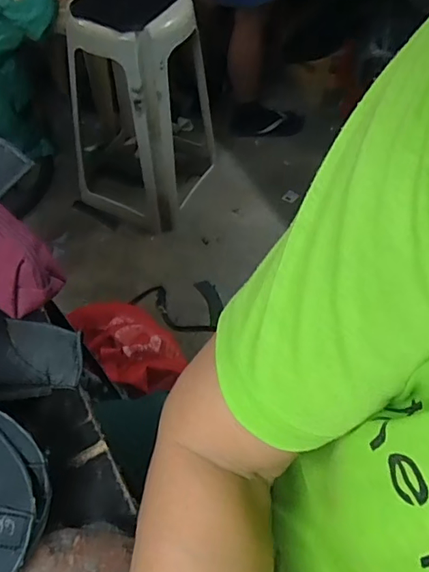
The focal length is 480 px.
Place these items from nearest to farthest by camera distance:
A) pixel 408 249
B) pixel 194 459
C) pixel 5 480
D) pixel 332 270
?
pixel 408 249, pixel 332 270, pixel 194 459, pixel 5 480

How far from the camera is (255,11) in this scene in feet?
4.250

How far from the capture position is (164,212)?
4.443 feet

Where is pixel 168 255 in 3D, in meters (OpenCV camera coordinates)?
(-0.131, -0.088, 1.375)

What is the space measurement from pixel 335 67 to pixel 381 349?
5.135 ft

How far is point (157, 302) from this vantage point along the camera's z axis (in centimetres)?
126.9

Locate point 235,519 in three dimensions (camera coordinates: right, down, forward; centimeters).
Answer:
(1.0, 11.6, 24.1)

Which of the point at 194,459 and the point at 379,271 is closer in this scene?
the point at 379,271

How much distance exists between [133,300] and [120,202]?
320 mm

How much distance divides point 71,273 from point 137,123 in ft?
1.523

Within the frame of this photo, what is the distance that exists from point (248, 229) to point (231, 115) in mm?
435

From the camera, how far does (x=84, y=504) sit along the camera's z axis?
33.5cm

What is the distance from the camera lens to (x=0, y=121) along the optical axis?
139.1cm

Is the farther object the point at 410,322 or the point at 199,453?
the point at 199,453

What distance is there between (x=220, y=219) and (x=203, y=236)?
0.075 meters

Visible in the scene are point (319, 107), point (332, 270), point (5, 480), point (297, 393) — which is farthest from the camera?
point (319, 107)

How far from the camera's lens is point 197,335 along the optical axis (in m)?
1.236

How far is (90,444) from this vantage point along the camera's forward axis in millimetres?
357

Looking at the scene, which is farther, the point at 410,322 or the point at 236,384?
the point at 236,384

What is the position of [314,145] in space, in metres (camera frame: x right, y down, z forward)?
(0.335, -0.473, 1.651)

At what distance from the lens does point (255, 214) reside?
1.464 m

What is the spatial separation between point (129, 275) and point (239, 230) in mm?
368

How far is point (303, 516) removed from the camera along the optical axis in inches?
11.34
